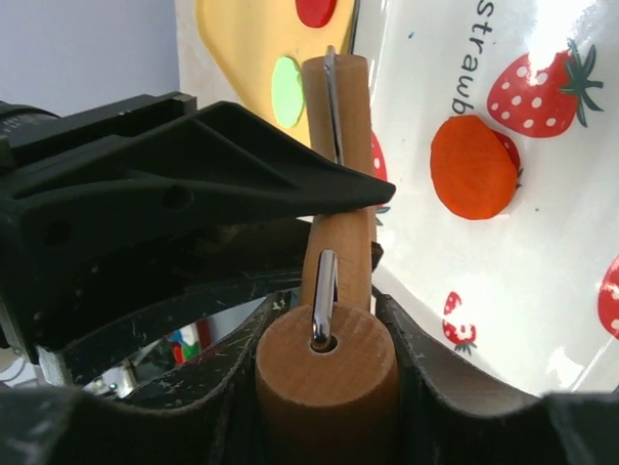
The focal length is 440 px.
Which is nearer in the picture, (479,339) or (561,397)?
(561,397)

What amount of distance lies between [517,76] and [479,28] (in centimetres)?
3.8

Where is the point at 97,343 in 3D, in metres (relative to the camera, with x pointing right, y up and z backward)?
(-0.067, -0.035, -0.144)

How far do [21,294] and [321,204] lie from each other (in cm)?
9.4

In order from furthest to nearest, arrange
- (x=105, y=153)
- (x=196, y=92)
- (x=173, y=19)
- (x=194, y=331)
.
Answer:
(x=194, y=331)
(x=173, y=19)
(x=196, y=92)
(x=105, y=153)

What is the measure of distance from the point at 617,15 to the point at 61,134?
0.23 meters

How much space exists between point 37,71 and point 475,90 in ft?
2.27

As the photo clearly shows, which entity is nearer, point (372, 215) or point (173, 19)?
point (372, 215)

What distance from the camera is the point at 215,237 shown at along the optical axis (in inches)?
7.32

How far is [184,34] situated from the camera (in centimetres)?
68.8

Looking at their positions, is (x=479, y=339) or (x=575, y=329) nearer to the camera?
(x=575, y=329)

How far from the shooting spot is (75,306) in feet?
0.49

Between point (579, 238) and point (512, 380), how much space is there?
0.11m

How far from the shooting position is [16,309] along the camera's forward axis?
129mm

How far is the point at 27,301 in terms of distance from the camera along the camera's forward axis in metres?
0.13

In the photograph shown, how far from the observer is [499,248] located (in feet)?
0.89

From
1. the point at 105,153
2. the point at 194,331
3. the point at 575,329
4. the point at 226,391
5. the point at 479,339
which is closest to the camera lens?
the point at 226,391

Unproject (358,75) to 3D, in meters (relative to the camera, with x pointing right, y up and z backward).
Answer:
(0.019, 0.059, -0.166)

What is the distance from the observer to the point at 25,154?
13.0 centimetres

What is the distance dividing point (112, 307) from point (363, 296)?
86 millimetres

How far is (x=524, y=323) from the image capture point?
0.27 metres

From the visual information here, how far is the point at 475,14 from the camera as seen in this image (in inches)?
9.83

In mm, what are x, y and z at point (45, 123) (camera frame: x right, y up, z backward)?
(-82, 34, -145)
